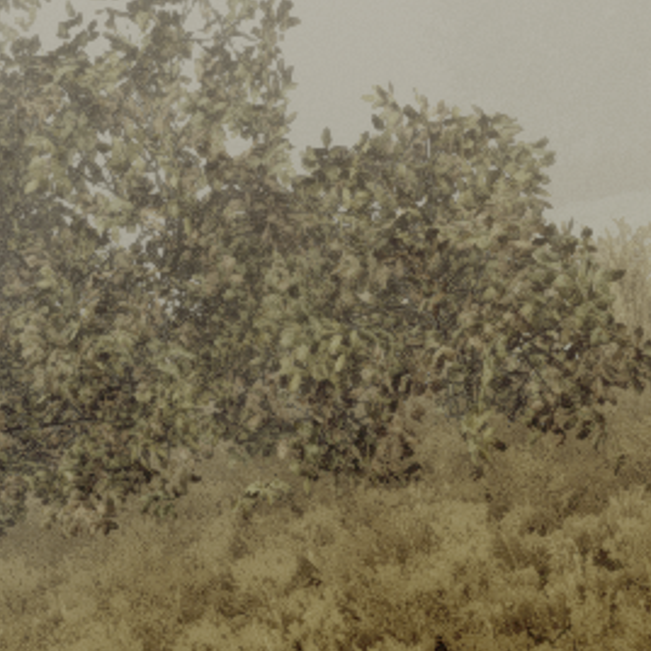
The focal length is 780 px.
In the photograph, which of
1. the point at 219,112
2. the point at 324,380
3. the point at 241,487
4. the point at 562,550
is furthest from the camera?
the point at 241,487

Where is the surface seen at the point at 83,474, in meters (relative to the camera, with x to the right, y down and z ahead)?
(-2.11, 1.36, 6.94)

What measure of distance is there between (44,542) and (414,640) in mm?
5671

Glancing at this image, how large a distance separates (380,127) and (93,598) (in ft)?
16.3

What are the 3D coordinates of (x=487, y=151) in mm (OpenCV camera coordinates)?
(1557, -1565, 7700)

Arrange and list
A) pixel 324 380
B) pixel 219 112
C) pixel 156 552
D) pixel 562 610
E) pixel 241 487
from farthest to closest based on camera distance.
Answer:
pixel 241 487, pixel 219 112, pixel 324 380, pixel 156 552, pixel 562 610

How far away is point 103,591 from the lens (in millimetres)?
7187

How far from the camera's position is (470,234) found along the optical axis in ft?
21.1

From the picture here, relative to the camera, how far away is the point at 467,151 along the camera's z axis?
708 centimetres

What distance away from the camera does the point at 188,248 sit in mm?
7690

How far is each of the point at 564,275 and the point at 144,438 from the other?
3.74 metres

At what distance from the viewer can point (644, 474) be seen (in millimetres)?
6255

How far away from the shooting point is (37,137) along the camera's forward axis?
7.52 m

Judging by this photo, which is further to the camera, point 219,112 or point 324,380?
point 219,112

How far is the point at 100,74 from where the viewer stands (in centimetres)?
740

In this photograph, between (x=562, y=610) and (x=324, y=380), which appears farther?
(x=324, y=380)

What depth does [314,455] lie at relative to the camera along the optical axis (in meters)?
7.00

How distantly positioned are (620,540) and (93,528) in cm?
421

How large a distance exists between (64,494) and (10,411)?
1360mm

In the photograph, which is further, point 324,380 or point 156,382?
point 156,382

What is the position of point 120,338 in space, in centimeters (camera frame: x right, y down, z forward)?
(-164, 17, 661)

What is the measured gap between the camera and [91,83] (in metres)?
7.00

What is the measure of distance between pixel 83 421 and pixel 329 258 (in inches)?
115
